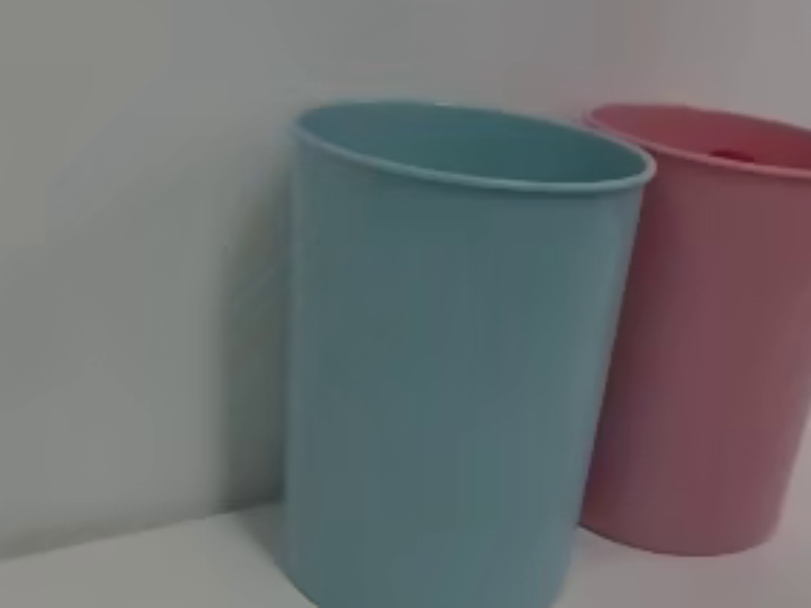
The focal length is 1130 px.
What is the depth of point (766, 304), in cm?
57.7
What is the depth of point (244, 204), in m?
0.550
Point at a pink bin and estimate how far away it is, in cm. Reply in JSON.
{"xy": [741, 261], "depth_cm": 56.2}
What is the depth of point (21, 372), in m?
0.520
